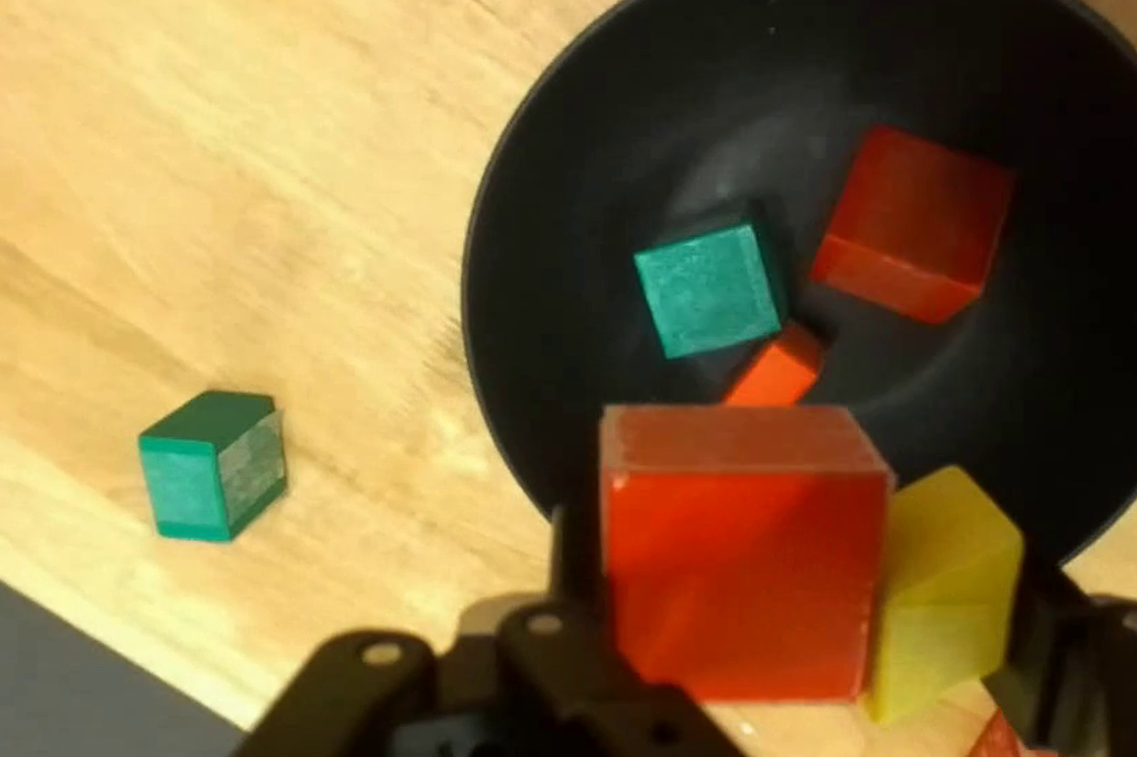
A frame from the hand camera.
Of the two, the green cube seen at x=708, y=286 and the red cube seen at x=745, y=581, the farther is the green cube.
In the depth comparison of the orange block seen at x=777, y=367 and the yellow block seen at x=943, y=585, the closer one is the yellow block.
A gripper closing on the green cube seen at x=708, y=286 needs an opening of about 1.4 inches.
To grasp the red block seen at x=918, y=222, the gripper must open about 1.6 inches.
